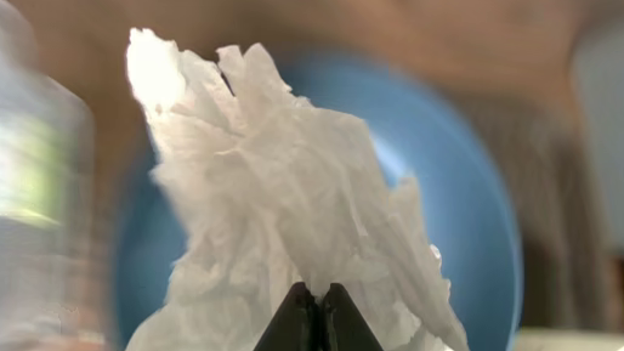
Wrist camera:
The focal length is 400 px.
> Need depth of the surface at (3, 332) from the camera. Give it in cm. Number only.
18.5
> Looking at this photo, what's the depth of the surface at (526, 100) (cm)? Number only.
30.0
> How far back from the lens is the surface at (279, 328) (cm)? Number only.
7.1
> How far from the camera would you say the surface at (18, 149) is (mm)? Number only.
190
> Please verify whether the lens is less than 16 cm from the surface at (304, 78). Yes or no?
No
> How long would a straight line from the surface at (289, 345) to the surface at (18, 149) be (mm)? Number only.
190
